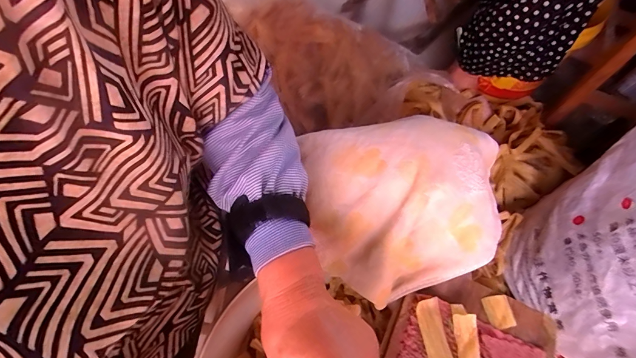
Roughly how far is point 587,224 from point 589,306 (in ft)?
0.377

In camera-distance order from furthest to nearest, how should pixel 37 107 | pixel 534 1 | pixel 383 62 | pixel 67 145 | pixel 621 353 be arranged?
pixel 383 62, pixel 534 1, pixel 621 353, pixel 67 145, pixel 37 107

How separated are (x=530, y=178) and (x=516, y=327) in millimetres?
441

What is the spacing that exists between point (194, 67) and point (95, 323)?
0.596 feet

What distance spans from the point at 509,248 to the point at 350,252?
42.3 centimetres

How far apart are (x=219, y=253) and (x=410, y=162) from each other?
0.222 meters

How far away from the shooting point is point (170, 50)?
223mm

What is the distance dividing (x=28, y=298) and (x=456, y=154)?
0.325 m

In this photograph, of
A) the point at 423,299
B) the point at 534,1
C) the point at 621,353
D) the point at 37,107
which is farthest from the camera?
the point at 534,1

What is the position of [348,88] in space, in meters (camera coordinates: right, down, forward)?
(0.058, -0.176, 0.660)

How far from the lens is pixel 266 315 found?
0.251m

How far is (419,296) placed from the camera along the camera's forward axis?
1.198 feet

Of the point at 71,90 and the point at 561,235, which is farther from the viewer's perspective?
the point at 561,235

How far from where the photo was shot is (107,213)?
0.215 meters

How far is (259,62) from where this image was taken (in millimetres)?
307

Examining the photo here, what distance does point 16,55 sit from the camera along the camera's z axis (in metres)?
0.145

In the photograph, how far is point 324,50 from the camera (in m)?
0.673

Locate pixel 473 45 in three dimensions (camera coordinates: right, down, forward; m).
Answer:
(0.305, -0.263, 0.670)

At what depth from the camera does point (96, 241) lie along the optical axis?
0.713 feet

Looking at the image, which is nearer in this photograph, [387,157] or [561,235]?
[387,157]

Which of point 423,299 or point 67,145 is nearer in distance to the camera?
point 67,145

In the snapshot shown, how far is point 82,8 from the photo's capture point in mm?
168

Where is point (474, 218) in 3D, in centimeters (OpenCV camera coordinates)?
(15.1, 3.9, 33.1)
